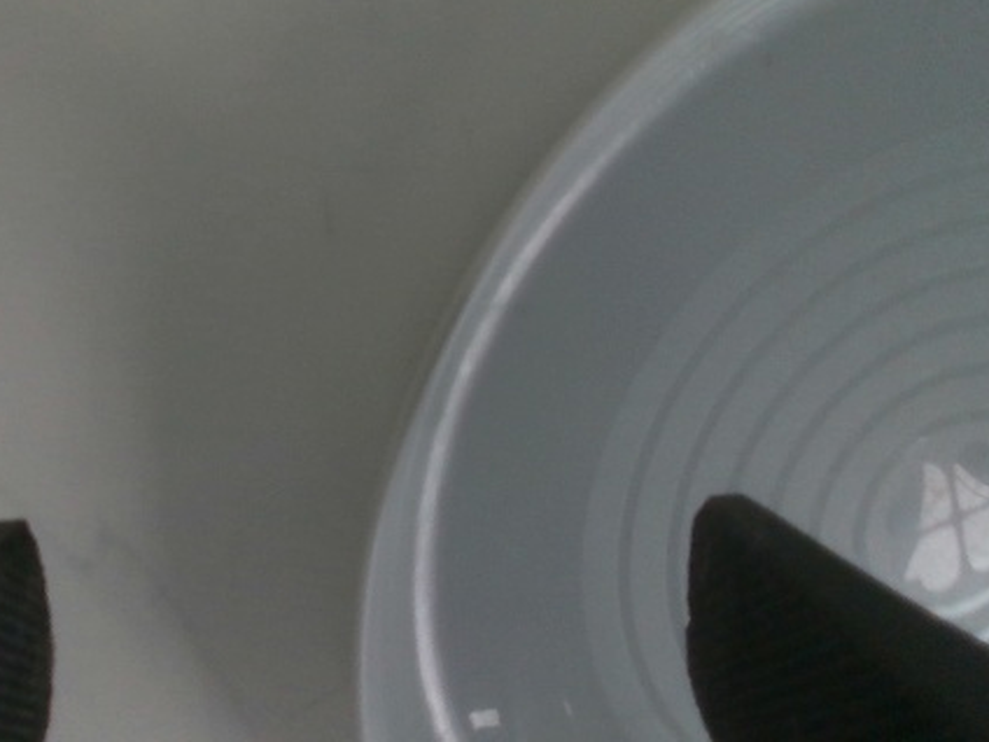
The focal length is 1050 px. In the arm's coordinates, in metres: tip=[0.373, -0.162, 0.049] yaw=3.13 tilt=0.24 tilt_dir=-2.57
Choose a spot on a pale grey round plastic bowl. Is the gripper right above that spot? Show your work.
Pale grey round plastic bowl: at (761, 369)
Where the gripper would land: (348, 507)
Error right in the picture ≈ 0.058 m
Error up in the picture ≈ 0.013 m
Picture right, in the arm's axes = (cos(yaw), sin(yaw)) = (cos(3.13), sin(3.13)) = (-1.000, 0.012)
Picture up, in the arm's axes = (-sin(yaw), cos(yaw)) = (-0.012, -1.000)
Move = error right × picture right + error up × picture up = 0.058 × (-1.000, 0.012) + 0.013 × (-0.012, -1.000) = (-0.058, -0.012) m
New position = tip + move = (0.373, -0.162) + (-0.058, -0.012) = (0.315, -0.174) m
Length of the move = √((-0.058)² + (-0.012)²) = 0.059 m
Lined up (within 0.02 m)? 0.059 ≥ 0.02, so no
